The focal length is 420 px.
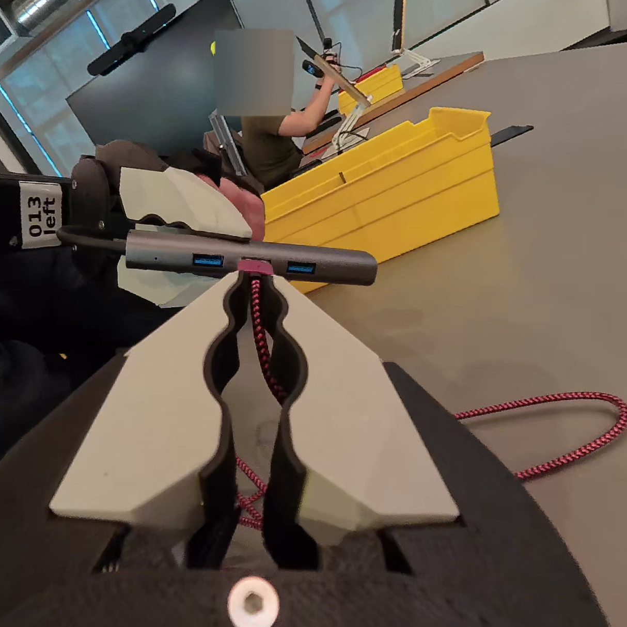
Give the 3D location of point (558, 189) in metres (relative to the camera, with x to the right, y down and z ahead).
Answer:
(0.238, -0.125, 0.467)

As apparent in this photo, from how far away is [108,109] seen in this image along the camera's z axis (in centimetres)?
350.4

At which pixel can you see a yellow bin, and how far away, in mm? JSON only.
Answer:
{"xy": [389, 190], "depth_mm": 445}

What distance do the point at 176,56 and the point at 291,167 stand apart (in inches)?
77.42

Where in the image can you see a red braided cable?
(564, 397)

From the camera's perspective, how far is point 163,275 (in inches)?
7.95

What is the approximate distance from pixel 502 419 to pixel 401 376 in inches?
7.02

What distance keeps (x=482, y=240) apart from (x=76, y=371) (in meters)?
0.424

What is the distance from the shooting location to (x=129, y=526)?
0.058 m

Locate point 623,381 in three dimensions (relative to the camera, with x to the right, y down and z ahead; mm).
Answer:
(154, 35, 240)

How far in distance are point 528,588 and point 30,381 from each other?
0.369 metres

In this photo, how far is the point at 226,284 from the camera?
4.72 inches

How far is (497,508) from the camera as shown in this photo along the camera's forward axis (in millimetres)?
69

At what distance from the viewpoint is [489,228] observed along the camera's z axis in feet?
1.500

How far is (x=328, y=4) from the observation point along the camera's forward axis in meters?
4.454

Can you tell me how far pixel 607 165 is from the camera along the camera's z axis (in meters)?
0.468

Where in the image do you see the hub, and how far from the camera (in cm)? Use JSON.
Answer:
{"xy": [341, 262], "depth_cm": 17.5}

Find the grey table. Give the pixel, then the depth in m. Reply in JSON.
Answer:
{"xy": [614, 254], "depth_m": 0.337}
